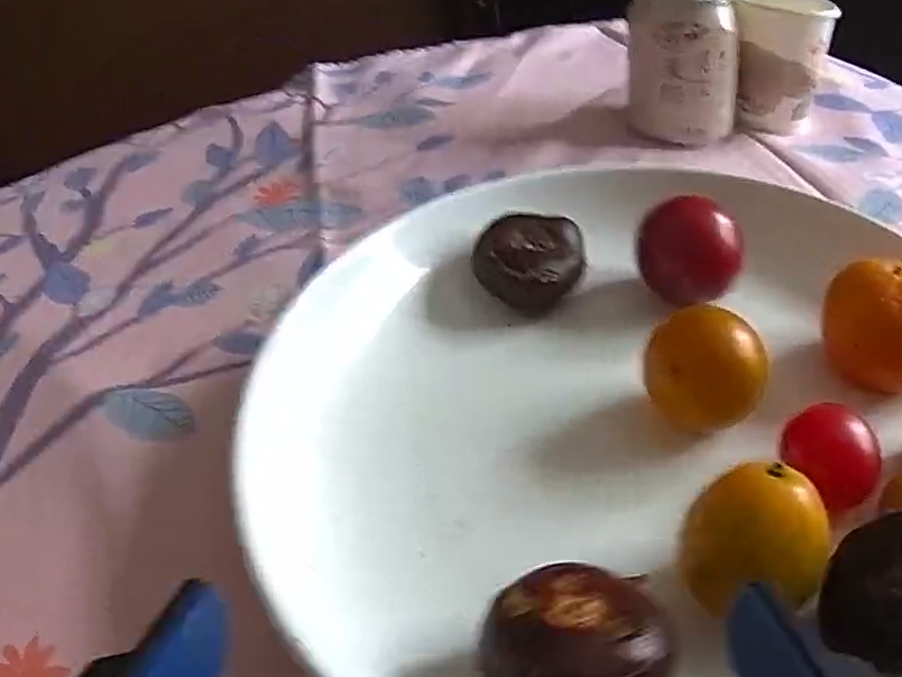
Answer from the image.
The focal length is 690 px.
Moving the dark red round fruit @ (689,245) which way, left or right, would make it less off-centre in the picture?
left

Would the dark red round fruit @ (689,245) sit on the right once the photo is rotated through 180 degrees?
no

